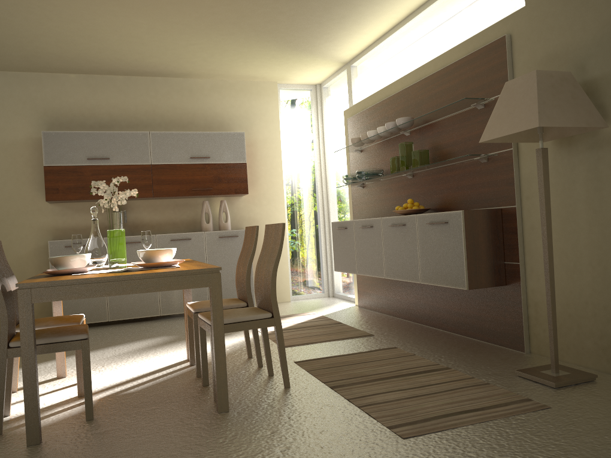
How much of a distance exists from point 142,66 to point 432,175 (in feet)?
12.1

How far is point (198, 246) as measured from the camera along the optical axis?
6469 millimetres

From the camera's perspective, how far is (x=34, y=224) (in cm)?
618

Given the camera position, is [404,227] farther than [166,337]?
No

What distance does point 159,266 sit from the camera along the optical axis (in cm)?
314

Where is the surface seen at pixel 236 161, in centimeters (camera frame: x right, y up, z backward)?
(-87, 85, -664)

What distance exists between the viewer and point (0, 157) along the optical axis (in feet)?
20.0

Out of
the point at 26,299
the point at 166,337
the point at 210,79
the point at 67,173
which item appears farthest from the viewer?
the point at 210,79

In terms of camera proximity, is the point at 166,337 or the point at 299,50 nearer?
the point at 166,337

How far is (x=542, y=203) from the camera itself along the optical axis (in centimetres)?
313

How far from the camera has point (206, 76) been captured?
22.3ft

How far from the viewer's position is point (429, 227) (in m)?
4.19

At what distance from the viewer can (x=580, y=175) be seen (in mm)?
3263

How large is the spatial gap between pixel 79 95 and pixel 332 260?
385cm

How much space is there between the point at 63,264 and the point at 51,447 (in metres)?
1.00

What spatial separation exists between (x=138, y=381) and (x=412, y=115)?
330 centimetres

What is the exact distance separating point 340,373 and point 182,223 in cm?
385

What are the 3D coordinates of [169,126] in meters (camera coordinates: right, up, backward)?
(-1.72, 1.30, -6.72)

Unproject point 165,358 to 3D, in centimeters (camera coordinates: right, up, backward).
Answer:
(-113, -104, -426)

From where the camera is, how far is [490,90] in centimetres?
393

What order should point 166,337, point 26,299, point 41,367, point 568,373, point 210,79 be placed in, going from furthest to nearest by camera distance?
point 210,79
point 166,337
point 41,367
point 568,373
point 26,299

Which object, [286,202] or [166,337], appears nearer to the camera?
[166,337]

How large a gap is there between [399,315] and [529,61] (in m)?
2.78
